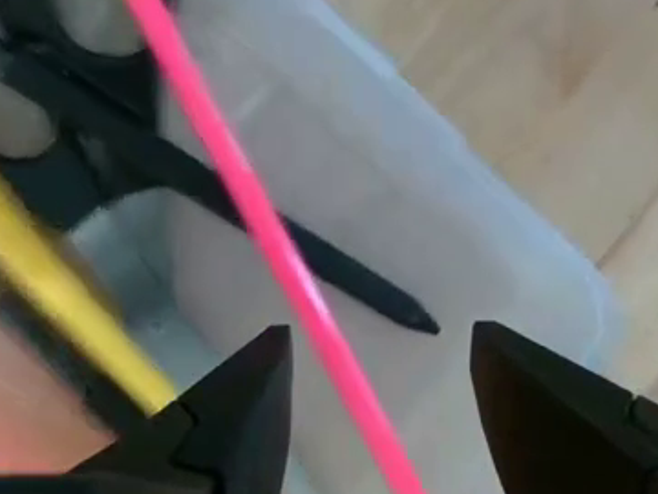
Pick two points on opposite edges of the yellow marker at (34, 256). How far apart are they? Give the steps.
Physical size ≈ 1.3 cm
Endpoints: (9, 280), (50, 241)
Apparent size = sqrt((50 - 9)^2 + (280 - 241)^2) = 57 px
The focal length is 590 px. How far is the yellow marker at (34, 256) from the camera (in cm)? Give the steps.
Distance from the camera = focal length * physical size / apparent size = 590 * 1.3 / 57 = 13.5 cm
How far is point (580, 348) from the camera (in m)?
0.195
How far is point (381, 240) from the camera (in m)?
0.174
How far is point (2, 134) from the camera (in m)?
0.151
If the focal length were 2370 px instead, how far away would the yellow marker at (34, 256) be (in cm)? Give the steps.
Distance from the camera = focal length * physical size / apparent size = 2370 * 1.3 / 57 = 54.1 cm
